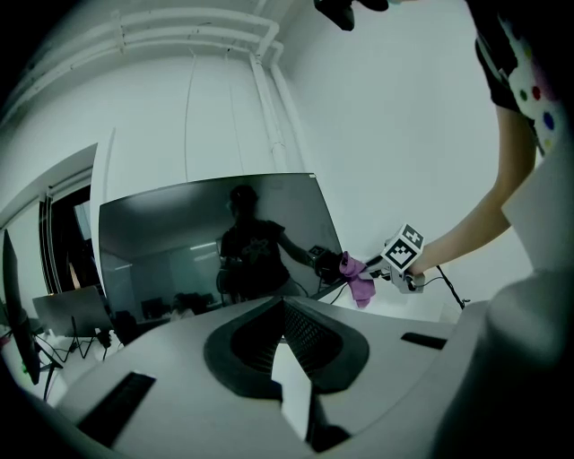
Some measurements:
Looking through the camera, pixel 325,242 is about 38.1cm away.
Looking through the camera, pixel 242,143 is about 73.2cm away.
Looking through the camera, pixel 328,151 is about 81.3cm away.
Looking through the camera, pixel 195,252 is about 24.7cm away.
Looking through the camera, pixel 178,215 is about 24.7cm away.
